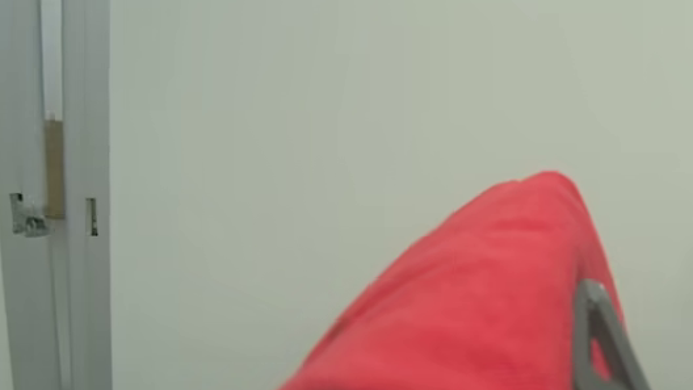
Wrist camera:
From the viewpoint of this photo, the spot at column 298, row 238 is 70.3 centimeters away.
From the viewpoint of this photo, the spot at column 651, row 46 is 75.5 centimeters away.
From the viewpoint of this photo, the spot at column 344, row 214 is 71.0 centimeters away.
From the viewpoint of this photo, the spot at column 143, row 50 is 63.7 centimeters away.
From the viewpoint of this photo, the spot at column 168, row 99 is 65.0 centimeters away.
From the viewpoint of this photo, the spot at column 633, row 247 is 81.3 centimeters away.
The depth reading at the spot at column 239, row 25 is 65.0 centimeters.
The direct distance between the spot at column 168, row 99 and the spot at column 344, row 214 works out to 19.3 centimeters.
